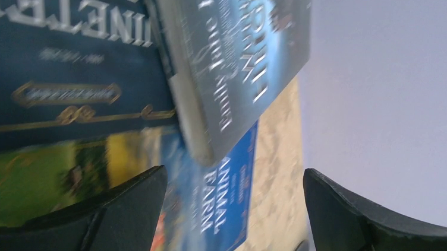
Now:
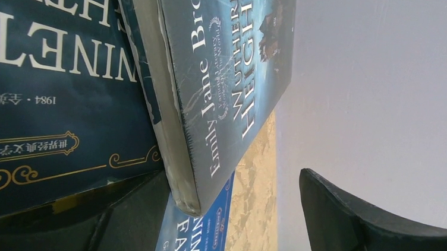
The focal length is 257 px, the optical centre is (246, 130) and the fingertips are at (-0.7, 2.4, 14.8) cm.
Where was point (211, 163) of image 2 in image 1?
[220, 119]
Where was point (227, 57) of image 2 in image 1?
[235, 20]
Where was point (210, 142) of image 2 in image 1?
[219, 97]
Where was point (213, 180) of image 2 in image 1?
[223, 134]
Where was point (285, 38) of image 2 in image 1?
[300, 13]
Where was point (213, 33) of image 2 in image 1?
out of view
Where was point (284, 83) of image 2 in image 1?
[302, 58]
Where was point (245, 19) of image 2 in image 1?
out of view
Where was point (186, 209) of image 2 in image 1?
[202, 159]
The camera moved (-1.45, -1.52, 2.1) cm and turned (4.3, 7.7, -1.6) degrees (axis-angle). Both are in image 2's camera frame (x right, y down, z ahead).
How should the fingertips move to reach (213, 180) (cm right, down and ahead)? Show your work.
Same point in image 1: (223, 134)
Lens distortion: small
Without the rotation = (223, 134) rotated by (-4.3, -7.7, 1.6) degrees = (187, 153)
Parallax in y = 153 - 180 = -27 px
Pixels from centre = 153 - 130 = 23 px
Depth = (focal length · move down - pixels from centre · move ahead) / parallax = (257 · (-1.52) - 23 · 2.1) / (-27) = (-390.64 - 48.3) / (-27) = -438.94 / (-27) = 16.3 cm
Right of the camera = (x - centre x) · depth / focal length = (213 - 246) · 16.3 / 257 = -2.1 cm
Down from the camera = (y - centre y) · depth / focal length = (180 - 130) · 16.3 / 257 = 3.2 cm
Offset = (right, down, depth) - fingertips = (-2.1, 3.2, 16.3) - (-0.7, 2.4, 14.8) = (-1.4, 0.8, 1.5) cm
Between the fingers? maybe
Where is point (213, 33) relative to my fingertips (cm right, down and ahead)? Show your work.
Same point in image 1: out of view, so can't triangulate
Depth ≈ 13.1 cm
Right of the camera = (x - centre x) · depth / focal length = (213 - 246) · 13.1 / 257 = -1.7 cm
Down from the camera = (y - centre y) · depth / focal length = (33 - 130) · 13.1 / 257 = -4.9 cm
Offset = (right, down, depth) - fingertips = (-1.7, -4.9, 13.1) - (-0.7, 2.4, 14.8) = (-1.0, -7.3, -1.7) cm
Between the fingers? no
